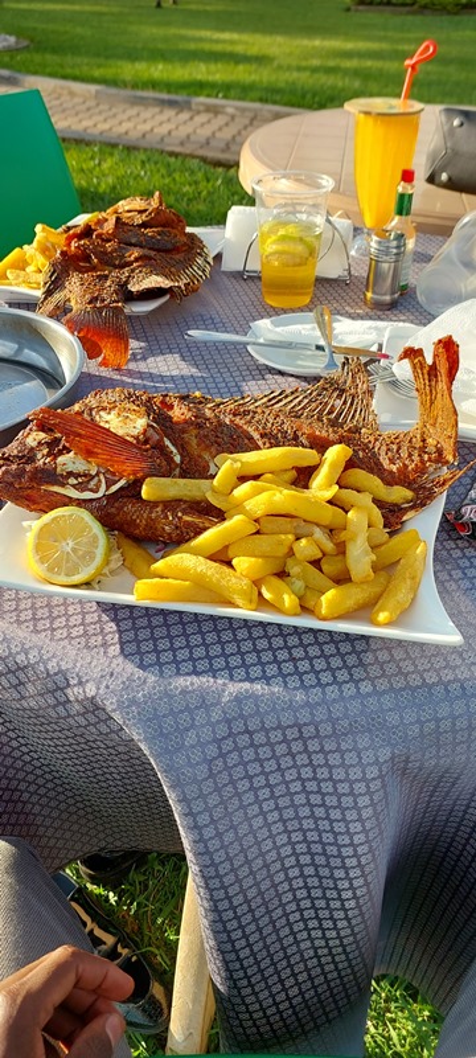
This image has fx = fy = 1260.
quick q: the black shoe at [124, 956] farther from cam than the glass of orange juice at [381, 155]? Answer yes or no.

No

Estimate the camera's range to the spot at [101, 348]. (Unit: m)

1.145 m

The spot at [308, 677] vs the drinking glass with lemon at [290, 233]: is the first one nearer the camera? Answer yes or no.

Yes

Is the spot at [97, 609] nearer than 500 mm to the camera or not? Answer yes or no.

No

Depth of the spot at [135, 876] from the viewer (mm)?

1219 mm

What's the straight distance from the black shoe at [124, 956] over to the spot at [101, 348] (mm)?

551 mm

